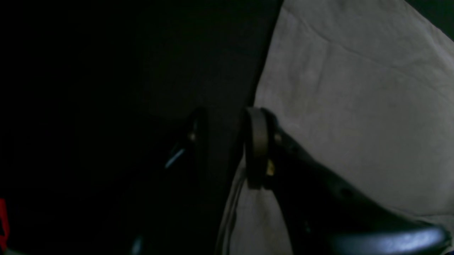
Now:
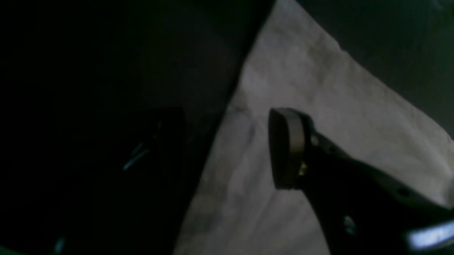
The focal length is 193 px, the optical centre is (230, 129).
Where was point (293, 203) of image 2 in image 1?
[331, 101]
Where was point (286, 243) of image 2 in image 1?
[327, 134]
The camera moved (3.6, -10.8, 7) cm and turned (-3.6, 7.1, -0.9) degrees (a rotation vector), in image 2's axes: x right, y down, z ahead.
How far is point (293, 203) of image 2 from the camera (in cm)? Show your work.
Match in image 1: (331, 101)
Lens distortion: small
Without the rotation = (331, 101) rotated by (3.6, -7.1, 0.9) degrees = (304, 92)
Parallax in y = 92 - 203 = -111 px
Pixels from centre = 92 - 129 = -37 px
Depth = (focal length * move down - pixels from centre * move ahead) / parallax = (193 * (-10.8) - (-37) * 7) / (-111) = (-2084.4 - (-259)) / (-111) = -1825.4 / (-111) = 16.4 cm
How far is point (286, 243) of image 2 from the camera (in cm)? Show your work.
Match in image 1: (327, 134)
Lens distortion: small
Without the rotation = (327, 134) rotated by (3.6, -7.1, 0.9) degrees = (299, 123)
Parallax in y = 123 - 243 = -120 px
Pixels from centre = 123 - 129 = -6 px
Depth = (focal length * move down - pixels from centre * move ahead) / parallax = (193 * (-10.8) - (-6) * 7) / (-120) = (-2084.4 - (-42)) / (-120) = -2042.4 / (-120) = 17.0 cm
